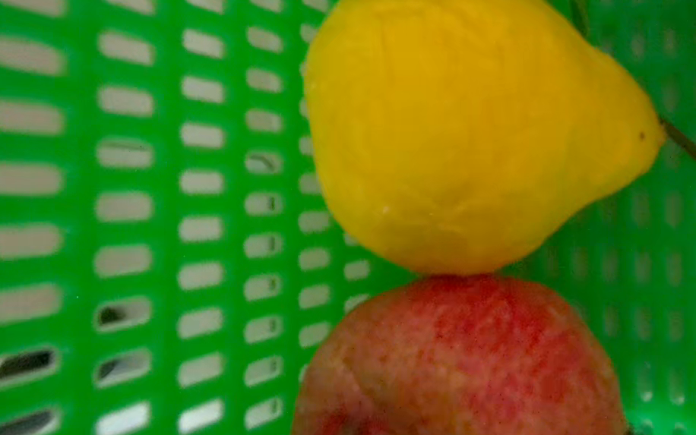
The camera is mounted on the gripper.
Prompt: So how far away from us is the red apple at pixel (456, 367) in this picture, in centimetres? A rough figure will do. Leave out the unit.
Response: 7

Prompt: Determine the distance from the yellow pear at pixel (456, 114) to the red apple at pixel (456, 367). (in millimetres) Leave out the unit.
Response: 34

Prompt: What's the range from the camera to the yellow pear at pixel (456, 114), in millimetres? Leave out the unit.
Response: 73

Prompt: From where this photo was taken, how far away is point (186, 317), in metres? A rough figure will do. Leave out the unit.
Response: 0.09

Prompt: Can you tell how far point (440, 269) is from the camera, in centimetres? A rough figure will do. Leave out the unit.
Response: 9

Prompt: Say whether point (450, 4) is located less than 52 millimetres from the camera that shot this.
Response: nope

